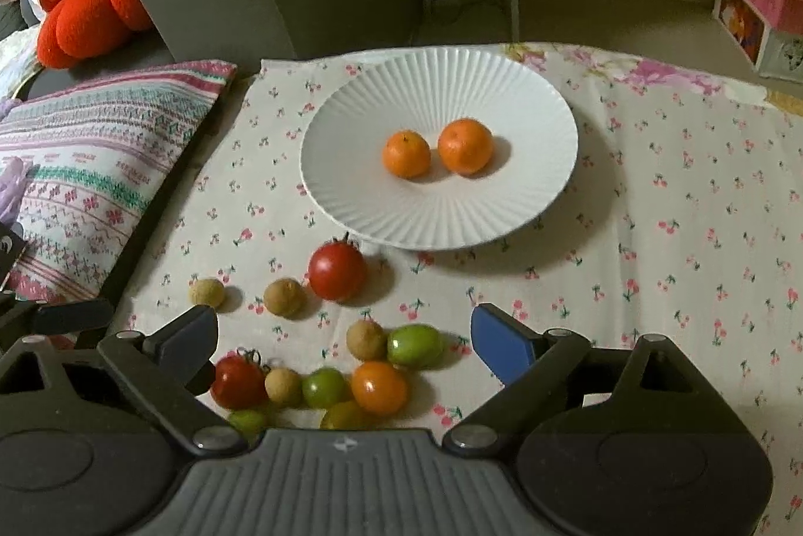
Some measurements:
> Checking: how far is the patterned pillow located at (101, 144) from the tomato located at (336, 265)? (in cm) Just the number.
29
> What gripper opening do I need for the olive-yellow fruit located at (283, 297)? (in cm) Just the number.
3
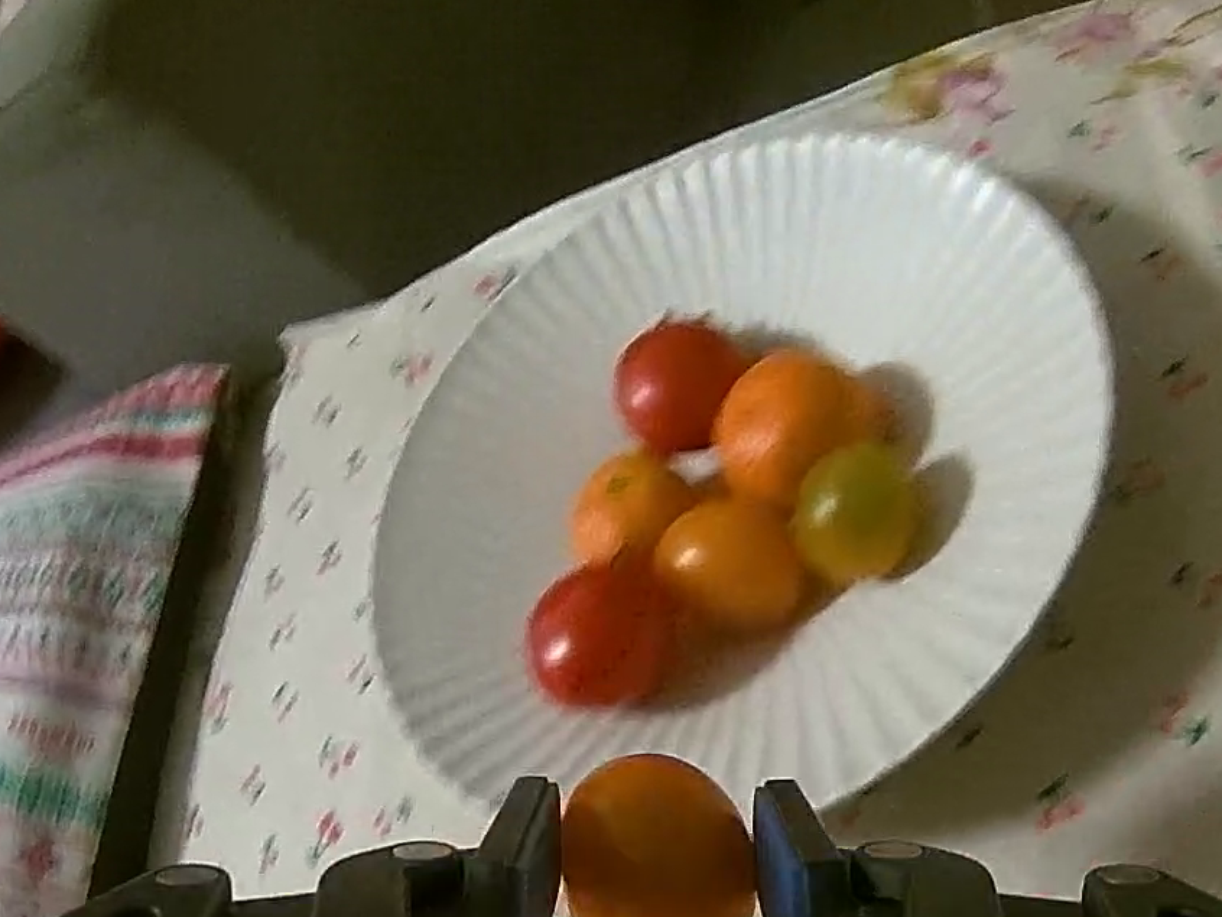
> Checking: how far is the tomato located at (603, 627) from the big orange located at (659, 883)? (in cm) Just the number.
12
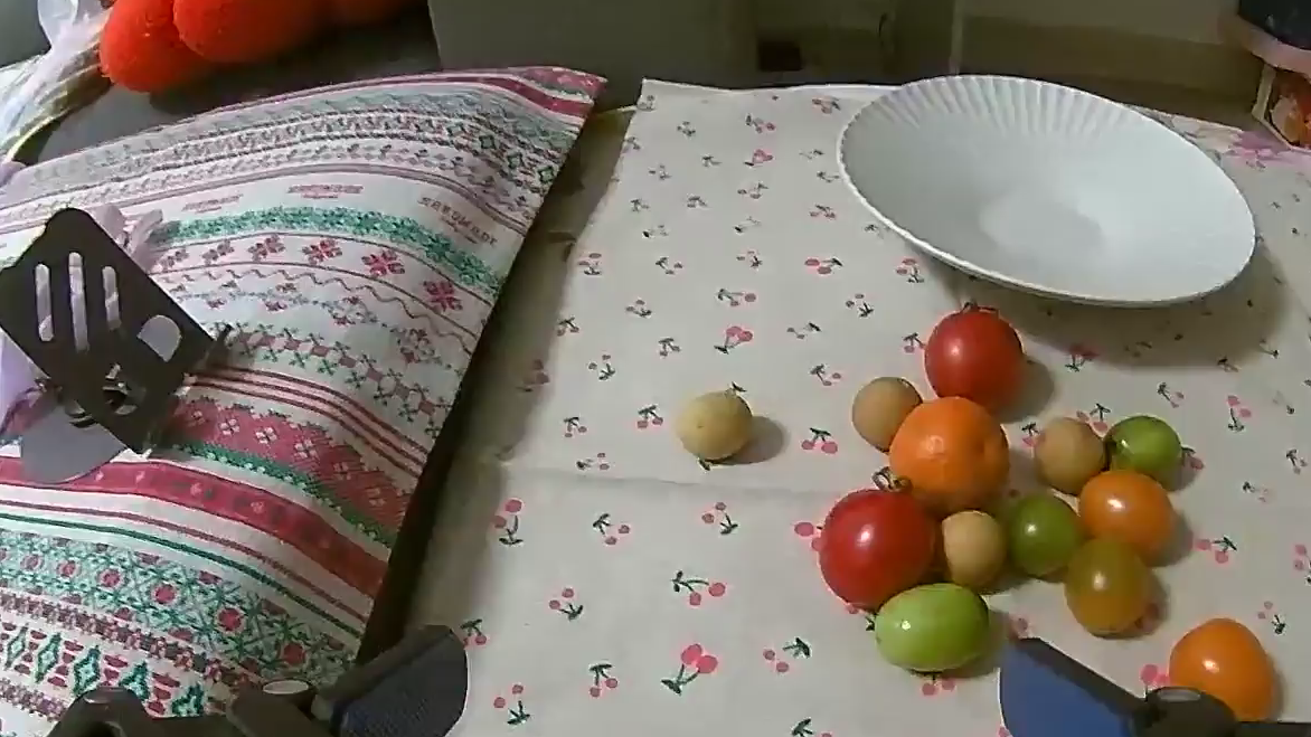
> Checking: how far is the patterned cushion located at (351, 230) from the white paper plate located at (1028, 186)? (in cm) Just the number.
34
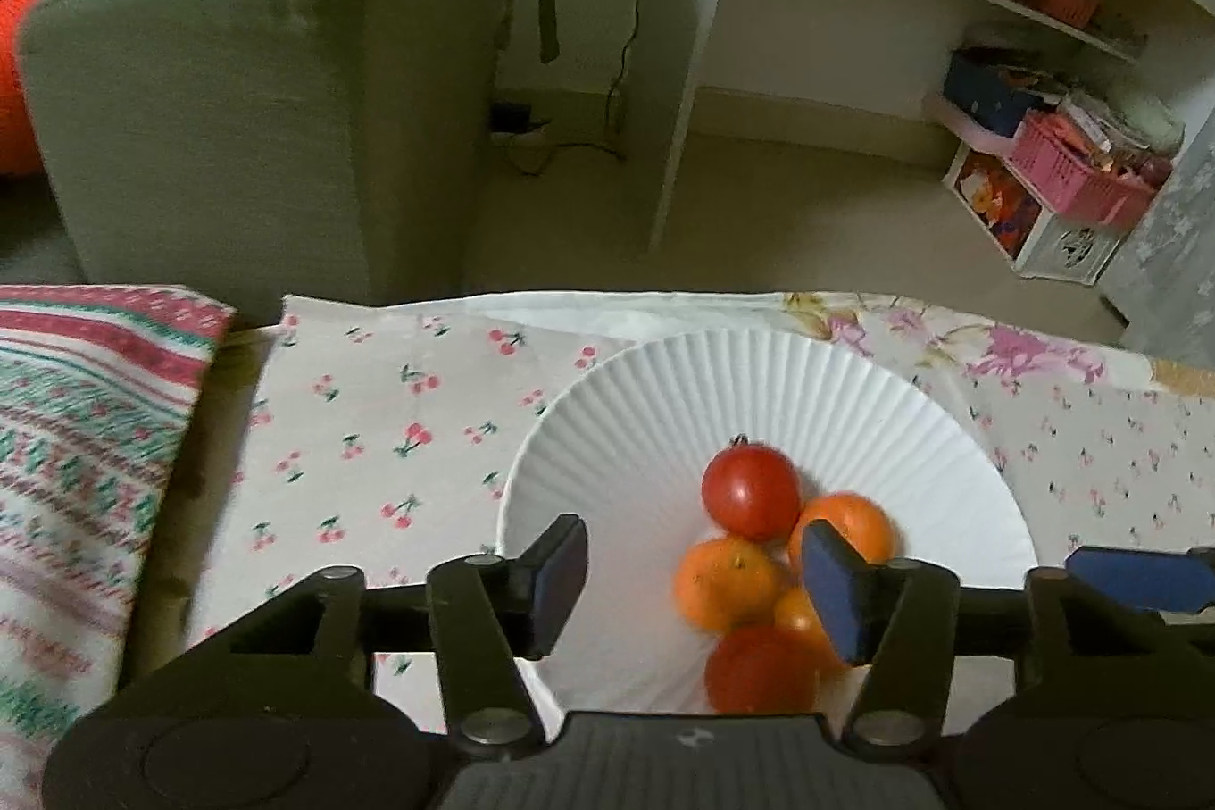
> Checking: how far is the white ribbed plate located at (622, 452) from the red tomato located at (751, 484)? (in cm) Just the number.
5
